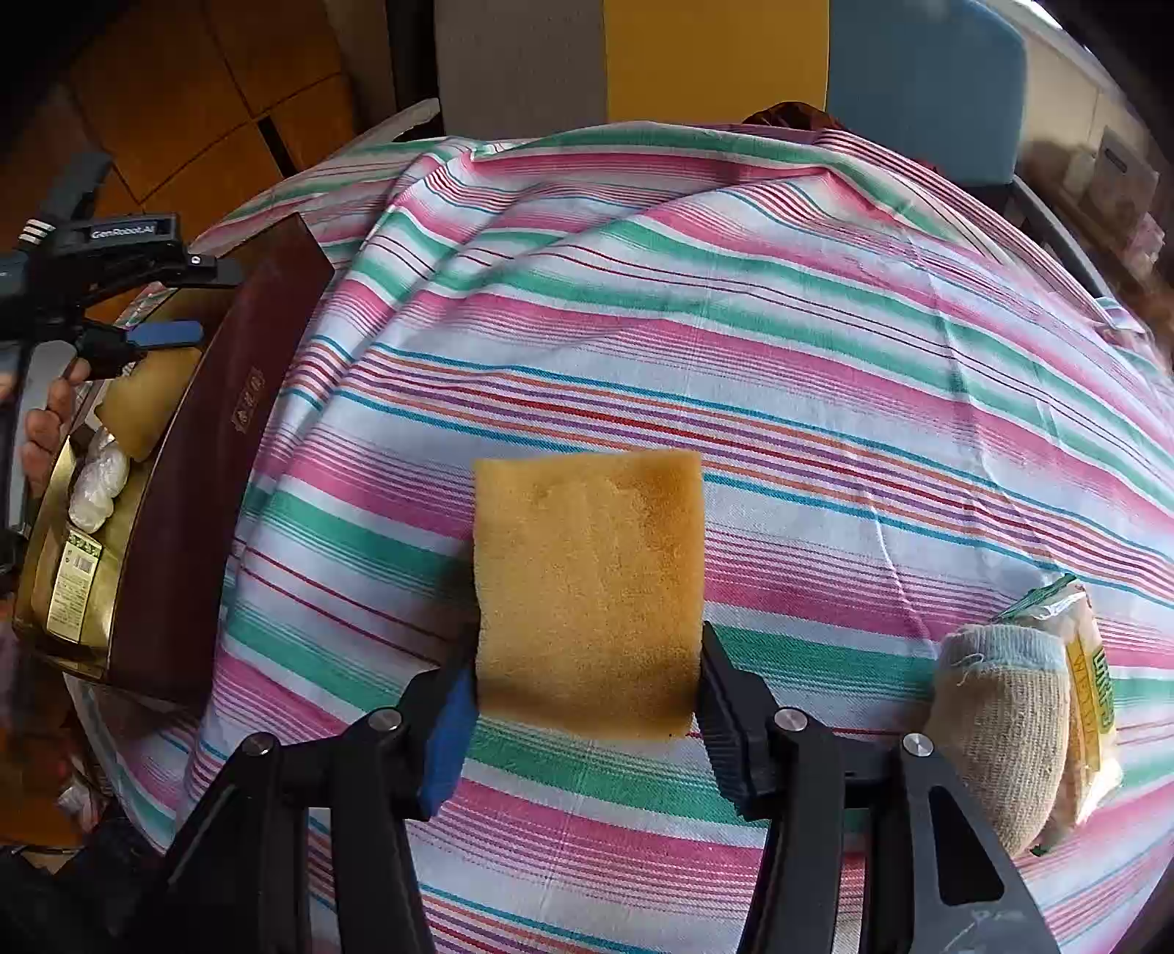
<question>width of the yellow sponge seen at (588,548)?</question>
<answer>52 millimeters.</answer>
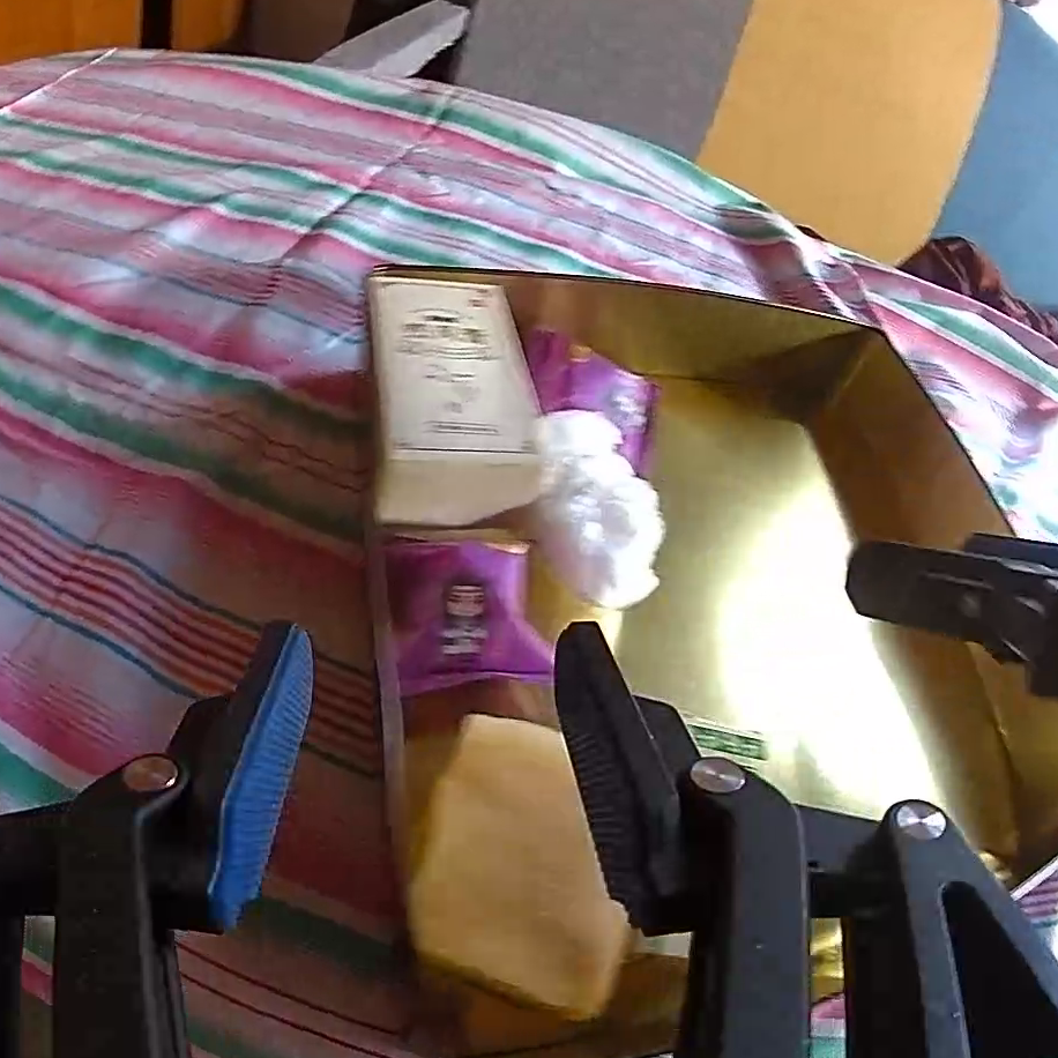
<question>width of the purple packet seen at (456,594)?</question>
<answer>39 millimeters.</answer>
